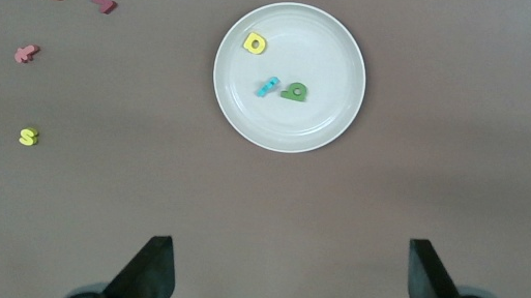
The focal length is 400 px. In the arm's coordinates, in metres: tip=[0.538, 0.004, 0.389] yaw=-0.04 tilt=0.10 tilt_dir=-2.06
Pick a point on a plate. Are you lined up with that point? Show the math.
Plate: pixel (308, 48)
Spot straight below the gripper: (323, 86)
Error right in the image ≈ -0.019 m
Error up in the image ≈ 0.051 m
Image right, in the arm's axes = (cos(yaw), sin(yaw)) = (cos(-0.04), sin(-0.04)) = (0.999, -0.040)
Image up, in the arm's axes = (-sin(yaw), cos(yaw)) = (0.040, 0.999)
Move = error right × image right + error up × image up = -0.019 × (0.999, -0.040) + 0.051 × (0.040, 0.999) = (-0.017, 0.052) m
Target = tip + move = (0.538, 0.004) + (-0.017, 0.052) = (0.521, 0.056) m
Length of the move = √((-0.017)² + 0.052²) = 0.055 m
Lined up (within 0.02 m)? 0.055 ≥ 0.02, so no
